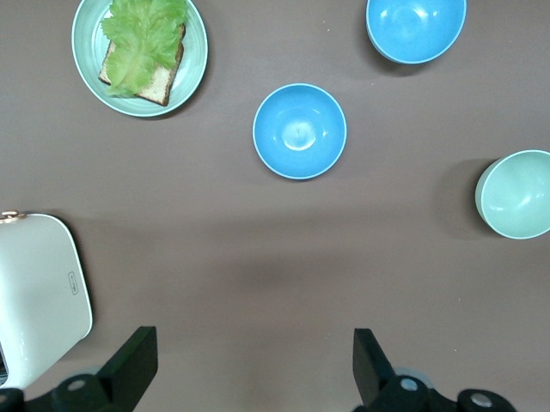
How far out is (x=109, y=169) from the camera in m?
0.54

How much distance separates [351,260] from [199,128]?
12.91 inches

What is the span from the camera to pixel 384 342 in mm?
585

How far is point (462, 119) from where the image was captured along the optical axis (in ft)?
1.69

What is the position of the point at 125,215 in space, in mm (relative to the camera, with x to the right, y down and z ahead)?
(-253, 10, 551)

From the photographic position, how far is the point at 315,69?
0.50 metres

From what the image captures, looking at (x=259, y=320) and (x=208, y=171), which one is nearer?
(x=208, y=171)

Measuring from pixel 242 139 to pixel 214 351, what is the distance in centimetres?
37.6

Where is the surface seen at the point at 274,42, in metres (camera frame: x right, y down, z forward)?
(-0.005, -0.252, 0.498)

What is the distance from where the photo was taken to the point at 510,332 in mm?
578

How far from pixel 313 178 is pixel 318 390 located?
38.7 cm

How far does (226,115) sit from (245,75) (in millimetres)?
67

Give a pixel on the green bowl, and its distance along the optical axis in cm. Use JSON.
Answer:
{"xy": [516, 195], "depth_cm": 52.7}

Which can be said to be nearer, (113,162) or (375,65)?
(375,65)

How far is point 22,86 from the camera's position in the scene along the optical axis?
1.688ft

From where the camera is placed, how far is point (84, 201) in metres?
0.55

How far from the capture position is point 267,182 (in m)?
0.54
